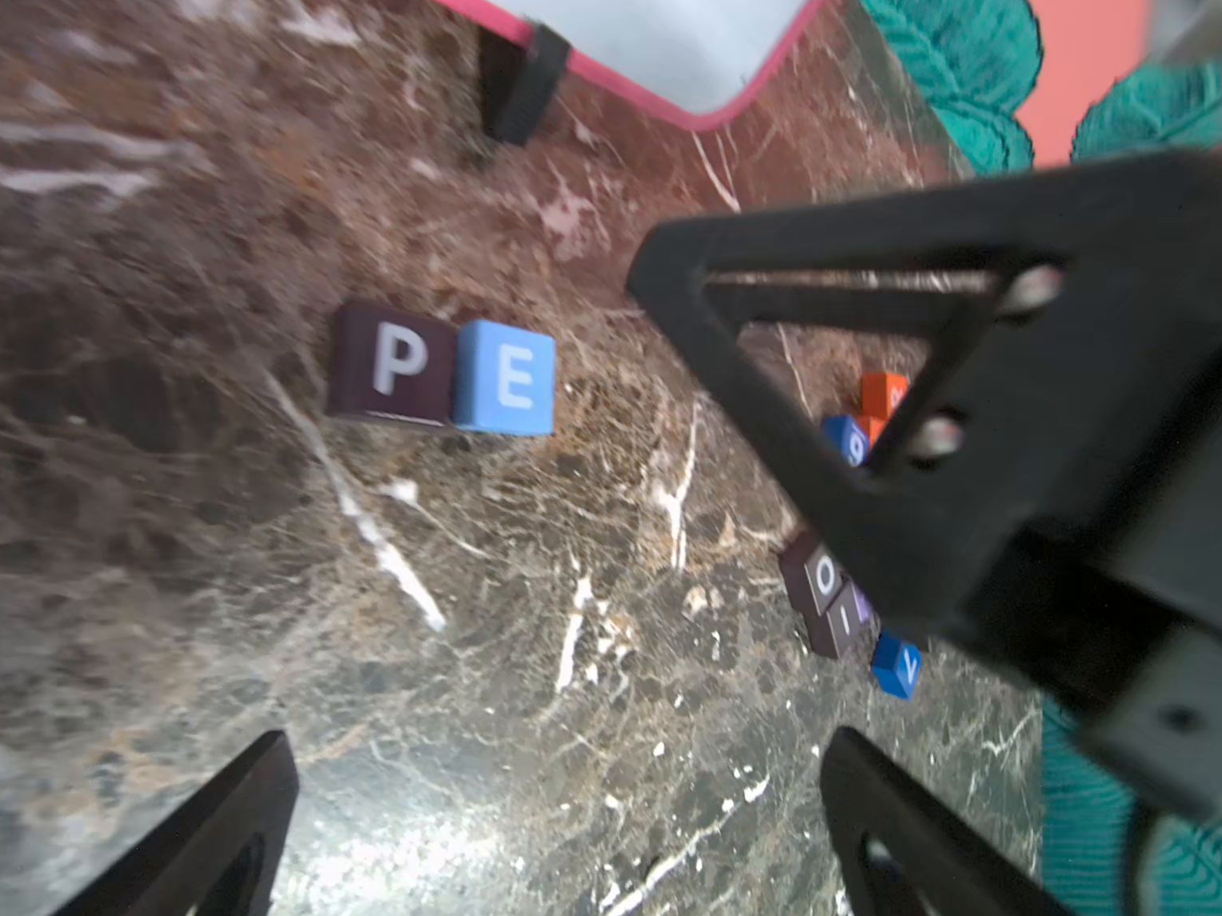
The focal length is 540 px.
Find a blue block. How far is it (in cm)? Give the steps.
Pixel: (502, 354)
Endpoints: (502, 433), (508, 327)
Size in pixels = √((508 − 502)² + (433 − 327)²) = 106 px
True size ≈ 3.1 cm
Depth = focal length × true size / size in pixels = 540 × 3.1 / 106 = 15.8 cm
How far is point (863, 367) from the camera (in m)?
0.350
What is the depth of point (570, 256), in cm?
20.3
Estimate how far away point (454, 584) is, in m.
0.171
